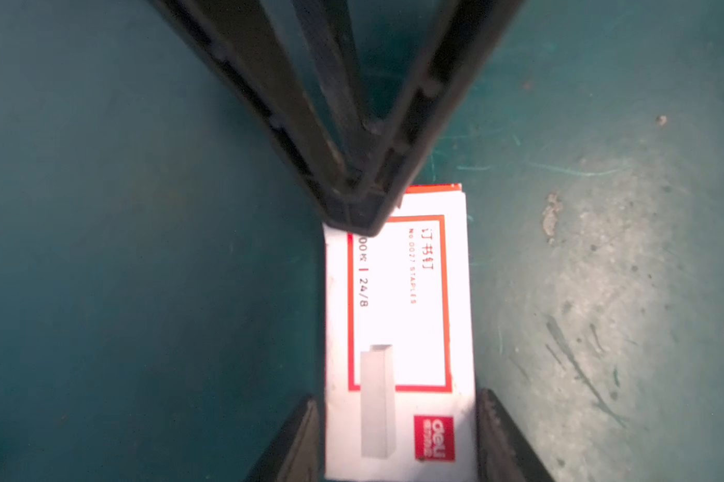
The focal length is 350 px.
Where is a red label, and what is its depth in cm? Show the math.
Position in the image: (434, 427)
Endpoints: (414, 438), (453, 438)
Apparent size = 453 − 414 = 39 px
Real size ≈ 1.0 cm
Depth = focal length × real size / apparent size = 350 × 1.0 / 39 = 9.0 cm
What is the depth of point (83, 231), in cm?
11.8
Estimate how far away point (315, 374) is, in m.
0.102
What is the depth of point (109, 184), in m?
0.119
